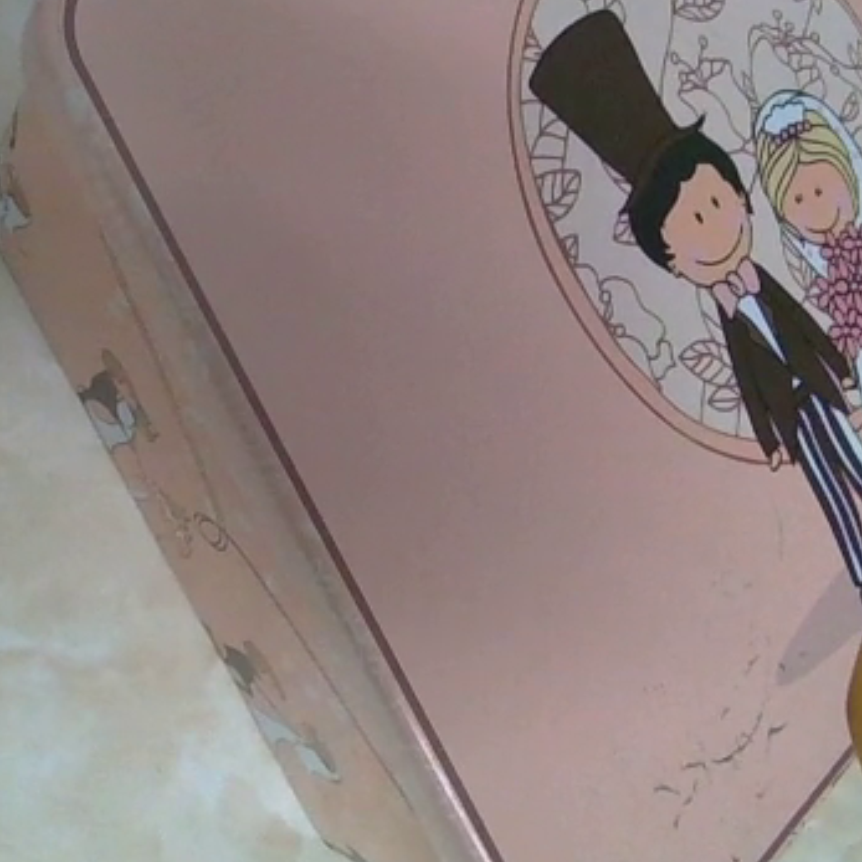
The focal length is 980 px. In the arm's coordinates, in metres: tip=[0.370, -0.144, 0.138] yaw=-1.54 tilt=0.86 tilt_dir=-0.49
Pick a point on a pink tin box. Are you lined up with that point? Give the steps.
Pink tin box: pixel (577, 269)
Where the gripper would land if it went straight down: (58, 608)
Error right in the picture: about 0.061 m
Error up in the picture: about 0.057 m
Picture right, in the arm's axes = (cos(yaw), sin(yaw)) = (cos(-1.54), sin(-1.54)) = (0.031, -1.000)
Picture up, in the arm's axes = (-sin(yaw), cos(yaw)) = (1.000, 0.031)
Move = error right * picture right + error up * picture up = 0.061 * (0.031, -1.000) + 0.057 * (1.000, 0.031) = (0.059, -0.059) m
Target = tip + move = (0.370, -0.144) + (0.059, -0.059) = (0.429, -0.203) m
Length of the move = sqrt(0.059^2 + (-0.059)^2) = 0.083 m
Lined up (within 0.02 m)? 0.083 >= 0.02, so no
